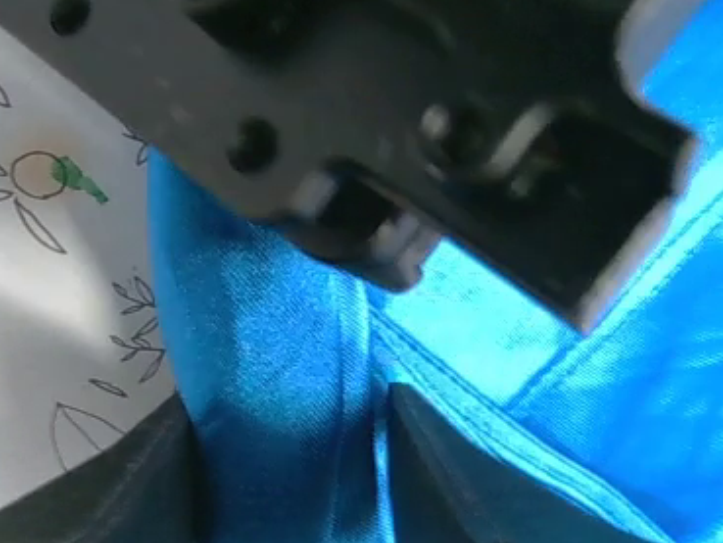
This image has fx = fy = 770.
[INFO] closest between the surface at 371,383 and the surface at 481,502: surface at 481,502
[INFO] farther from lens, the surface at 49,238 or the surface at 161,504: surface at 49,238
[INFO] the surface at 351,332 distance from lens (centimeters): 12.9
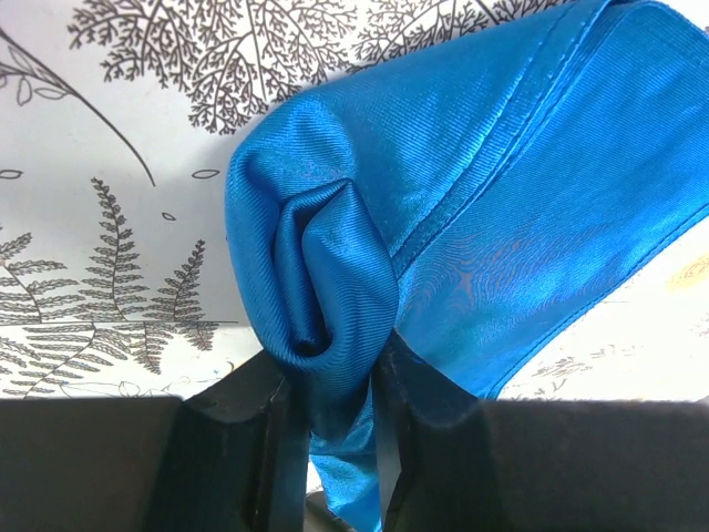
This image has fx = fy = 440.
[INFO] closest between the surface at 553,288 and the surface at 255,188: surface at 255,188
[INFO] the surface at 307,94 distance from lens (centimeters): 8.9
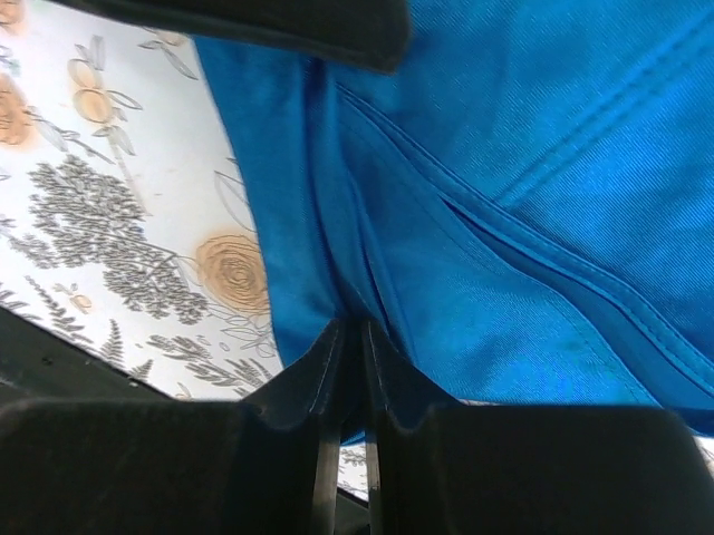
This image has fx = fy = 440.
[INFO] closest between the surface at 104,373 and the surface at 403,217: surface at 403,217
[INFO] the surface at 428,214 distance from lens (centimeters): 13.8
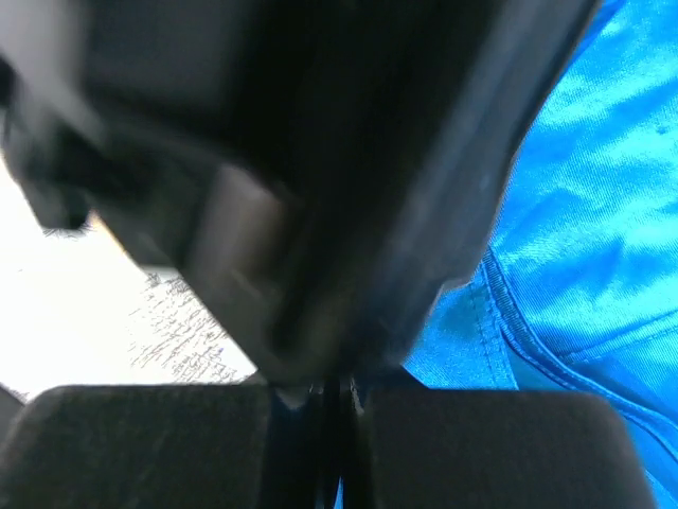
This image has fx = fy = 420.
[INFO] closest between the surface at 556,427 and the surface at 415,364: surface at 556,427
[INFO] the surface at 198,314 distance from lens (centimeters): 17.1
